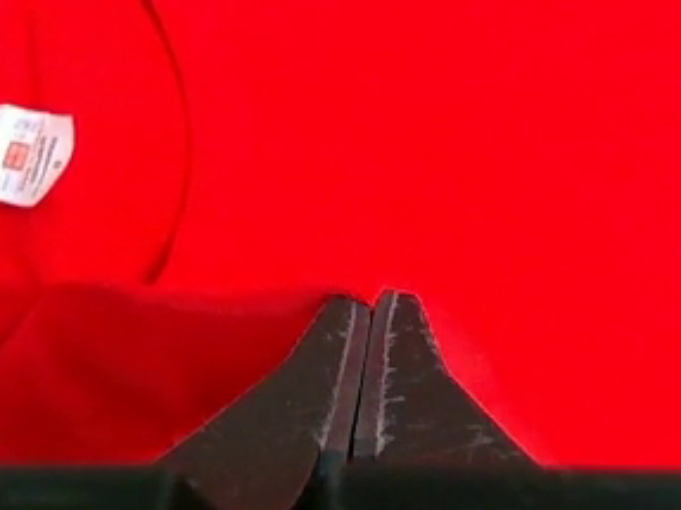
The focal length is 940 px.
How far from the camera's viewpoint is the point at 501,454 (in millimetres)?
83

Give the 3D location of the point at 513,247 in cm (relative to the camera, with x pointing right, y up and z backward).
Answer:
(6.3, 0.3, -33.6)

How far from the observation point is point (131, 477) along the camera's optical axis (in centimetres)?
4.0

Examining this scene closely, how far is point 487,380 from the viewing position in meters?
0.337

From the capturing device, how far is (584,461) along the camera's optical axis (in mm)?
365

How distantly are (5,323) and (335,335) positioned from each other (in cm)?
16.6

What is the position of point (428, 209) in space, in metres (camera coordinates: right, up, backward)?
(0.030, 0.015, -0.317)

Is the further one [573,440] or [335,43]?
[573,440]

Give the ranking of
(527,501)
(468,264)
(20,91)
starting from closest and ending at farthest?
(527,501)
(20,91)
(468,264)

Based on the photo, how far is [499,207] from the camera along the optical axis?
0.331 metres

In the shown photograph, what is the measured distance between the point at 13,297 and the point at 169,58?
80 millimetres

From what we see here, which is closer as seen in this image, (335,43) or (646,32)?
(335,43)

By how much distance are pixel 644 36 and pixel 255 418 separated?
307mm

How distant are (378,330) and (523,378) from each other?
0.766 feet

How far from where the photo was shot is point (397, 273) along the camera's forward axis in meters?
0.316

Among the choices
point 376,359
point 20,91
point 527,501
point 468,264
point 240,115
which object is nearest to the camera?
point 527,501

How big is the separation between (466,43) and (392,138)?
0.144ft

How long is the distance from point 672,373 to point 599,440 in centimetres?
4.5

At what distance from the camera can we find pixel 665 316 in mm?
374

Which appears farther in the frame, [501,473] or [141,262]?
[141,262]

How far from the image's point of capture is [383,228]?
310 mm

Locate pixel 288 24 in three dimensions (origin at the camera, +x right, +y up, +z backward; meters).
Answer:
(-0.016, 0.071, -0.285)

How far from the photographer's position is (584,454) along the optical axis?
0.365 meters
